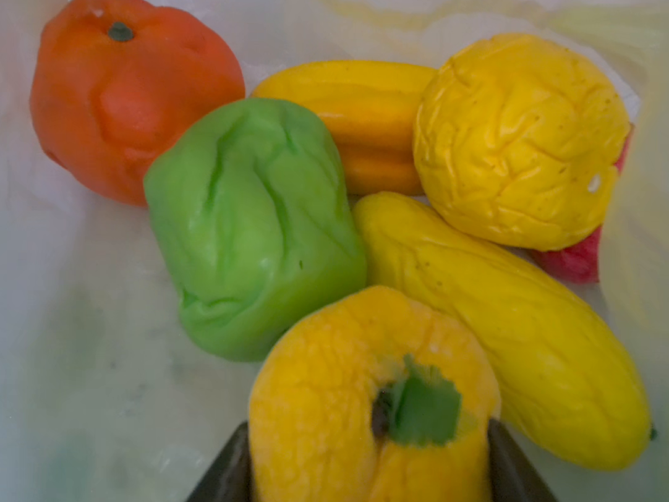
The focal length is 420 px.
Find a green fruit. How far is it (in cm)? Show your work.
Position in the image: (252, 226)
Edge pixels: (163, 257), (348, 201)
Size in pixels = sqrt((348 - 163)^2 + (257 - 201)^2) = 193 px
True size: about 5.7 cm
Distance from the camera = focal length * true size / size in pixels = 420 * 5.7 / 193 = 12.4 cm
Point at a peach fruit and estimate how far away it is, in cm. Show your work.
Position in the image: (355, 392)
Edge pixels: (250, 421), (490, 421)
Size in pixels = 490 - 250 = 240 px
True size: about 4.5 cm
Distance from the camera = focal length * true size / size in pixels = 420 * 4.5 / 240 = 7.9 cm
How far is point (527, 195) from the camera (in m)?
0.12
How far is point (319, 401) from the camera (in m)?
0.07
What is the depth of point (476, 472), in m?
0.07
